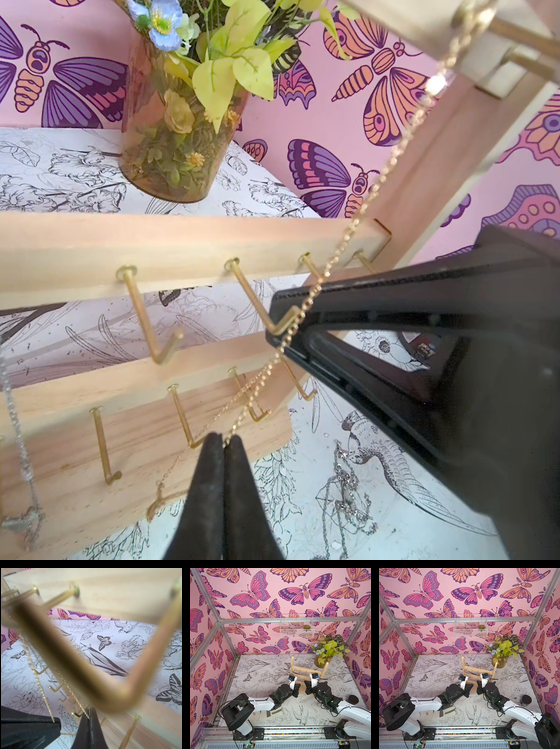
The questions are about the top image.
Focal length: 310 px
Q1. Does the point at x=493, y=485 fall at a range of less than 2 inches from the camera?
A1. nope

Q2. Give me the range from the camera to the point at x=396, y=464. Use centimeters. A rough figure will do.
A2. about 32 centimeters

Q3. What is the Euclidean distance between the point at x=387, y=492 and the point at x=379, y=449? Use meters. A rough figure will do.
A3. about 0.03 meters

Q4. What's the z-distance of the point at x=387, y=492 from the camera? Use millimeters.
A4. about 297 millimeters

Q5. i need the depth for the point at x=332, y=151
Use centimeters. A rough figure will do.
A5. about 62 centimeters

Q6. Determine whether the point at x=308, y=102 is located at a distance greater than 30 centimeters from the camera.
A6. yep

